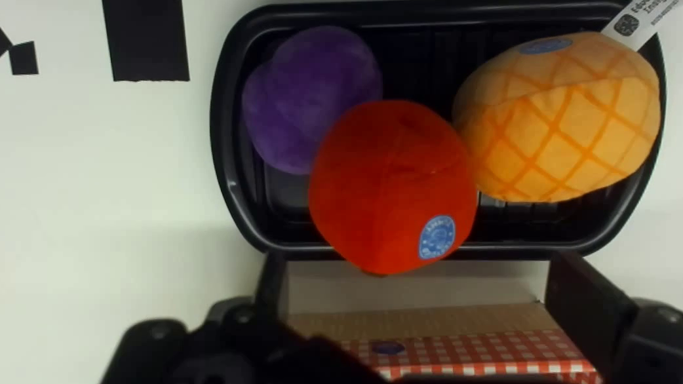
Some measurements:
Query: How far is point x=286, y=205 from where the picture was taken?
a) 68 cm
b) 33 cm
Result: b
Query: please estimate depth for point x=641, y=205
a) 15 cm
b) 32 cm
Result: b
Query: Tell me the distance from the camera to point x=59, y=234.
a) 34 cm
b) 74 cm
c) 50 cm
Result: a
Query: Give the depth of point x=266, y=132 relative to the camera.
a) 12 cm
b) 26 cm
Result: b
